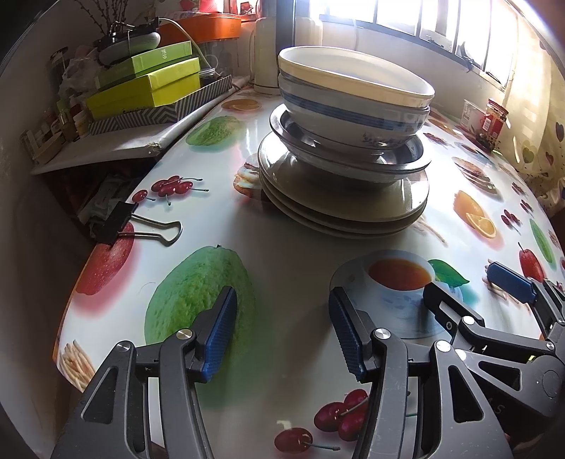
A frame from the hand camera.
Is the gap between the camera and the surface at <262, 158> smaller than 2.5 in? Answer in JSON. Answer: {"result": false}
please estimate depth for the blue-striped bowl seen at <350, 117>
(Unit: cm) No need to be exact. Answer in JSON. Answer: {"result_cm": 10}
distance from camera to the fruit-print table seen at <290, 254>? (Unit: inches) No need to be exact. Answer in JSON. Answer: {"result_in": 6}
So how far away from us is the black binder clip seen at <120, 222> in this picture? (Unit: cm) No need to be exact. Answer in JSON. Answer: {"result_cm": 16}
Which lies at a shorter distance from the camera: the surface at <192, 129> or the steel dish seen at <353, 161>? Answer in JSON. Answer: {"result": "steel dish seen at <353, 161>"}
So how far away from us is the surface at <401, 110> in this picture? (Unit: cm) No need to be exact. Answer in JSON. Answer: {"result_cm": 9}
